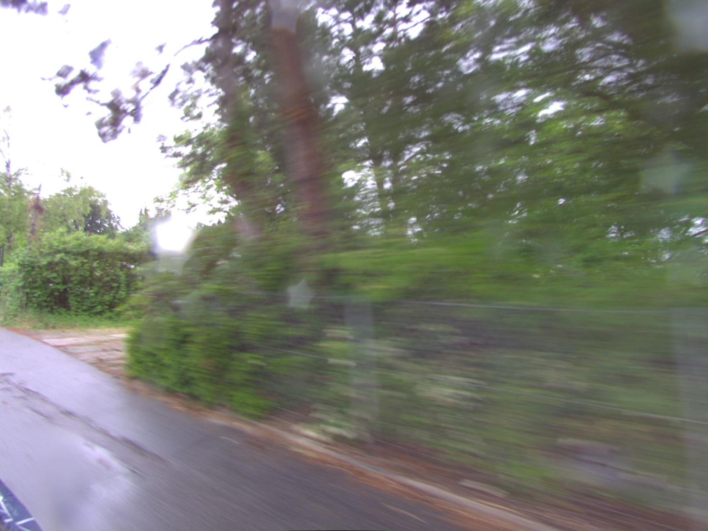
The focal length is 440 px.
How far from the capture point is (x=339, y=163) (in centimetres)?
385

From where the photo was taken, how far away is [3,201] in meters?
17.9

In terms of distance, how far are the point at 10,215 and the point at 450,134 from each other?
20769 mm

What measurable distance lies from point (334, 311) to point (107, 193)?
21342 mm

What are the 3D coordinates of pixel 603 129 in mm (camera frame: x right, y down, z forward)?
(1609, -851, 2907)

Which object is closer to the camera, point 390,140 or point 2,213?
point 390,140

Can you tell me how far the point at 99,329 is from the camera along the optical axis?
517 inches

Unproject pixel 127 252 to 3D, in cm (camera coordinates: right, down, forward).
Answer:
(-785, -42, 1504)

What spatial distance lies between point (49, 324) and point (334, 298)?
1206 centimetres

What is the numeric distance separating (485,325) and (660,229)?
1674mm

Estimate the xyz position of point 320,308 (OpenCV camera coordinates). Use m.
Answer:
(-0.31, 0.38, 4.00)

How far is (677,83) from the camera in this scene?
2.20 metres

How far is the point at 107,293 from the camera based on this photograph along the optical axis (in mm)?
14214

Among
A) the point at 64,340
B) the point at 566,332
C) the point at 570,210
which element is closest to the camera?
the point at 570,210

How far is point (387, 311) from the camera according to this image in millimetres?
3876

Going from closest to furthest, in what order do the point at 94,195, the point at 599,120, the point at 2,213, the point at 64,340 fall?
the point at 599,120 < the point at 64,340 < the point at 2,213 < the point at 94,195

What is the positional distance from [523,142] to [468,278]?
135cm

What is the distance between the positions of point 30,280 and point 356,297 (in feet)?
43.1

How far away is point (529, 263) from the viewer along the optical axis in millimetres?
3186

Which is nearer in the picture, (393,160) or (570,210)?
(570,210)

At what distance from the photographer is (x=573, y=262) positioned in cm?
1263

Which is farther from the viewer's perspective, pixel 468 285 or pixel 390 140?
pixel 468 285

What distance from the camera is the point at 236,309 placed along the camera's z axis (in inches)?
189
